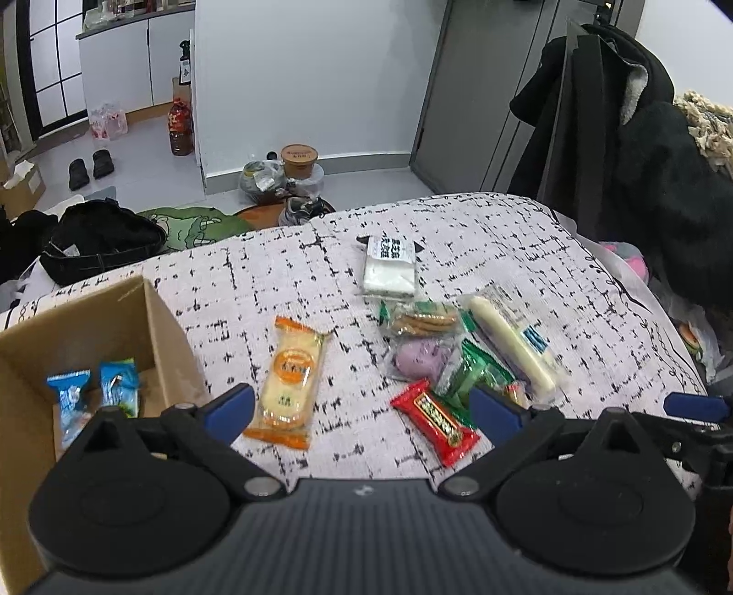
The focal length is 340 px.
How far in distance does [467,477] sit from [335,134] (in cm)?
143.2

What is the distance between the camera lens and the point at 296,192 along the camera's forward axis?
1.195 metres

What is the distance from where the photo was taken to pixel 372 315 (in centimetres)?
32.4

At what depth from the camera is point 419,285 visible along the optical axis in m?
0.351

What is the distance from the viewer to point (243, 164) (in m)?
1.214

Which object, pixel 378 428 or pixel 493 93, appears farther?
pixel 493 93

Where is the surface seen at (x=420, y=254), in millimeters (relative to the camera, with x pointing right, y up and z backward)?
(67, 59, -387)

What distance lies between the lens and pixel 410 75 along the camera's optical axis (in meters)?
1.162

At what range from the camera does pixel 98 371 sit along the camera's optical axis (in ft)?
0.698

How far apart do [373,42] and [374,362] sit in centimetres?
126.1

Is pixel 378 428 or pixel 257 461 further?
pixel 378 428

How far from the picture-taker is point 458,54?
1020 millimetres

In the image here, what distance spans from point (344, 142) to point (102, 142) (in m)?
1.576

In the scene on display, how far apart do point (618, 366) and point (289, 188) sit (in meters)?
1.165

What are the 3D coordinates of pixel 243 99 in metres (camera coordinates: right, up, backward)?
(-0.432, 0.748, -1.014)

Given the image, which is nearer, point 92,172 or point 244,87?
point 244,87

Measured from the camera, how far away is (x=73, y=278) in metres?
0.643
